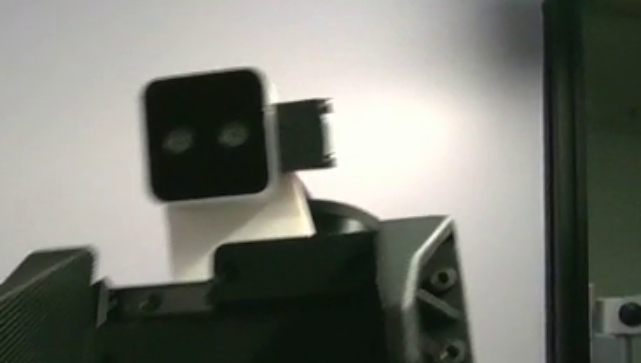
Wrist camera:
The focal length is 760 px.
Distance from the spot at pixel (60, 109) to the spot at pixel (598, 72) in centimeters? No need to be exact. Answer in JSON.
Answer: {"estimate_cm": 268}
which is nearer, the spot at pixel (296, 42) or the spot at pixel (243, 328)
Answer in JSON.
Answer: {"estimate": "spot at pixel (243, 328)"}
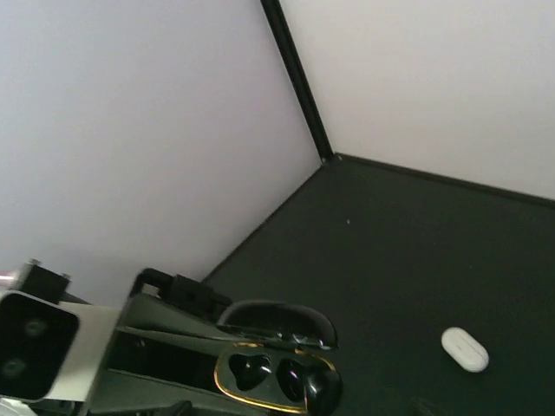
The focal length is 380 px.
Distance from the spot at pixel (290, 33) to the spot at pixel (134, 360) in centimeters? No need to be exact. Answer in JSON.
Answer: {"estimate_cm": 84}
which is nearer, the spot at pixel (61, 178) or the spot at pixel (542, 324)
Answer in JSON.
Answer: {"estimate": "spot at pixel (542, 324)"}
